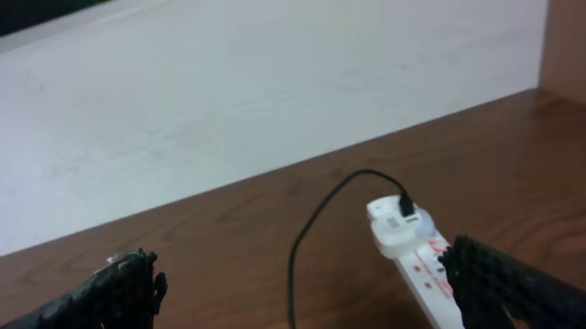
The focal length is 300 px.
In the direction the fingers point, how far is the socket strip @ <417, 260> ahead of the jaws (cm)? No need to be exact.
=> About 19 centimeters
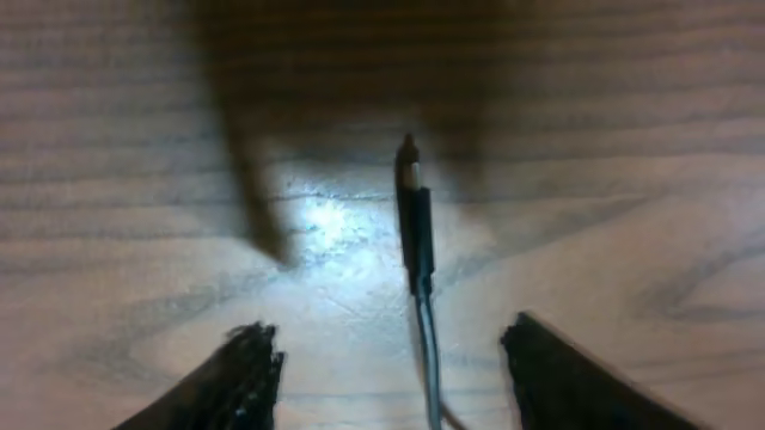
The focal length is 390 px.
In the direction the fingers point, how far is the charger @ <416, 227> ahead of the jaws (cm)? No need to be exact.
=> About 3 centimeters
